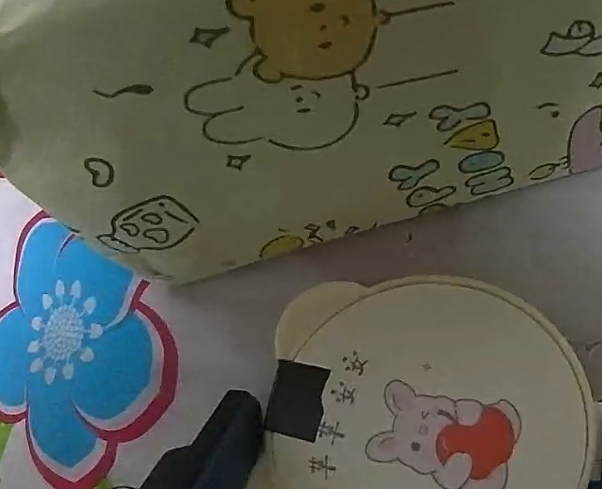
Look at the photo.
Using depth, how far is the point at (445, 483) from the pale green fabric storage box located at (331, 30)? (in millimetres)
89 millimetres
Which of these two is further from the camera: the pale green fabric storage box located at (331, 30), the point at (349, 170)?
My answer is the point at (349, 170).
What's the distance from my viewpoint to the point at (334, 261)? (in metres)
0.139 metres or so.
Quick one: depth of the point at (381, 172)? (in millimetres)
111 millimetres or so.
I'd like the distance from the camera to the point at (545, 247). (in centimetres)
It's about 12.7 centimetres away.
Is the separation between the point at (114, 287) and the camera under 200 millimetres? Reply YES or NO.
YES
